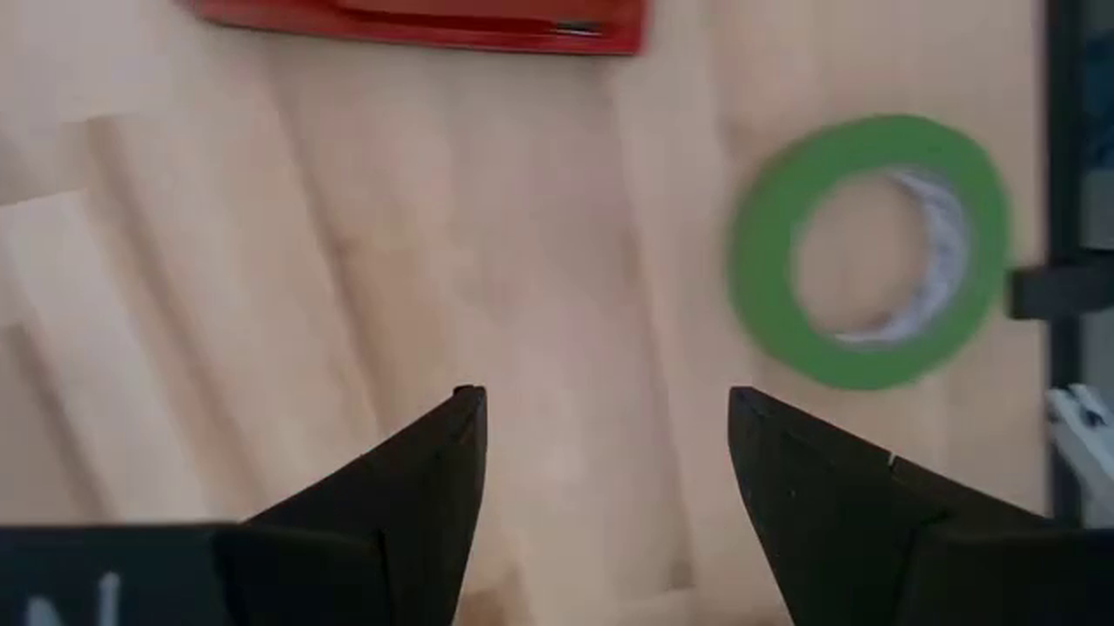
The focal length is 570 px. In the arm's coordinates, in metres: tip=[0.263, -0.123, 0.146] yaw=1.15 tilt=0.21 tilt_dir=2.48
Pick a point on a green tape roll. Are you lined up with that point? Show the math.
Green tape roll: at (902, 146)
Spot straight below the gripper: (567, 310)
Gap right in the picture ≈ 0.137 m
Gap up in the picture ≈ 0.071 m
Picture right, in the arm's axes = (cos(yaw), sin(yaw)) = (cos(1.15), sin(1.15)) = (0.408, 0.913)
Picture up, in the arm's axes = (-sin(yaw), cos(yaw)) = (-0.913, 0.408)
Move = gap right × picture right + gap up × picture up = 0.137 × (0.408, 0.913) + 0.071 × (-0.913, 0.408) = (-0.009, 0.154) m
Target = tip + move = (0.263, -0.123) + (-0.009, 0.154) = (0.254, 0.031) m
Distance to move = √((-0.009)² + 0.154²) = 0.154 m
Lined up (within 0.02 m)? 0.154 ≥ 0.02, so no
